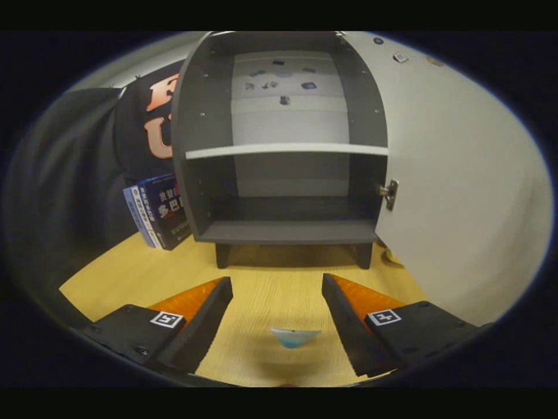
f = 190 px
the spot at (231,130) depth - 50.4 cm.
the dark grey cabinet located at (281,145) depth - 27.6 cm.
the spot at (396,190) depth - 24.9 cm.
the spot at (346,139) depth - 49.6 cm.
the spot at (349,327) depth - 7.6 cm.
the spot at (173,326) depth - 6.1 cm.
distance camera to the spot at (176,301) - 9.1 cm.
the spot at (340,307) depth - 9.7 cm.
